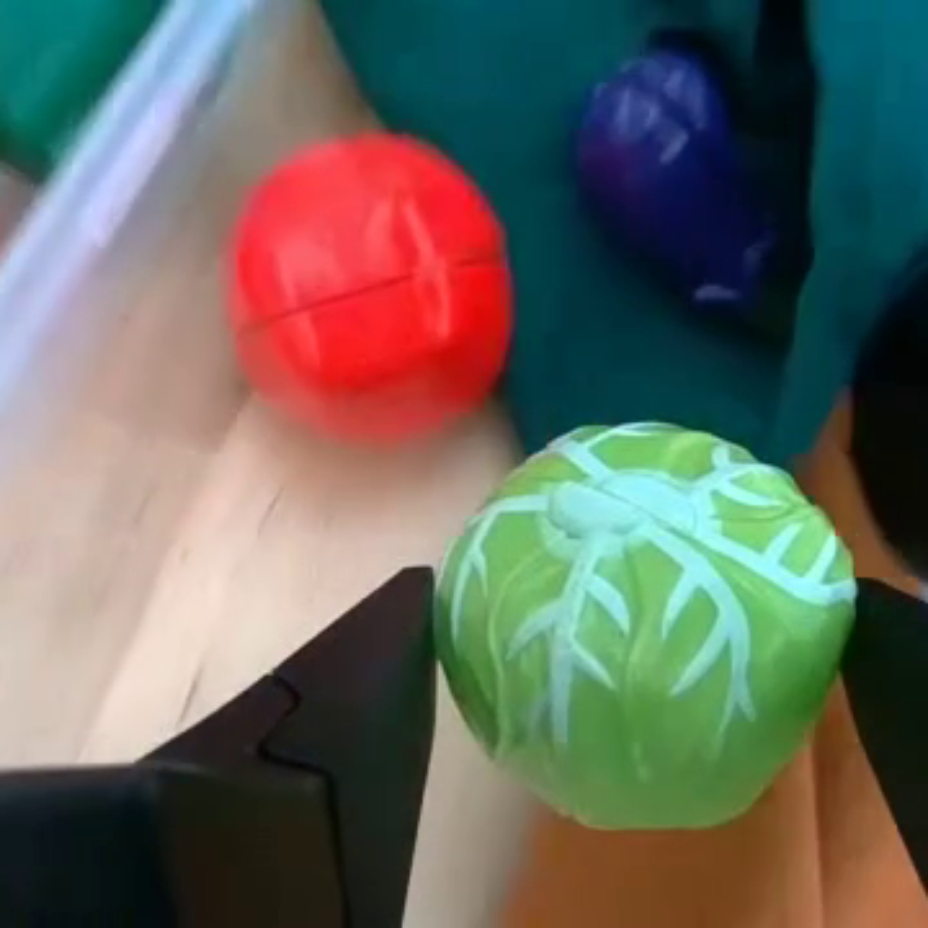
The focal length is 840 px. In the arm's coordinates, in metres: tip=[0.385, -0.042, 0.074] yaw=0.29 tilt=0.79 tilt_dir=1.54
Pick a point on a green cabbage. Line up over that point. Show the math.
Green cabbage: pixel (640, 619)
Where the gripper would land: (644, 611)
Gap right in the picture ≈ -0.007 m
Gap up in the picture ≈ -0.005 m
Picture right, in the arm's axes = (cos(yaw), sin(yaw)) = (cos(0.29), sin(0.29)) = (0.958, 0.286)
Picture up, in the arm's axes = (-sin(yaw), cos(yaw)) = (-0.286, 0.958)
Move = gap right × picture right + gap up × picture up = -0.007 × (0.958, 0.286) + (-0.005) × (-0.286, 0.958) = (-0.005, -0.007) m
New position = tip + move = (0.385, -0.042) + (-0.005, -0.007) = (0.380, -0.049) m
Length of the move = √((-0.005)² + (-0.007)²) = 0.009 m
Lined up before moving (within 0.02 m)? 0.009 < 0.02, so yes
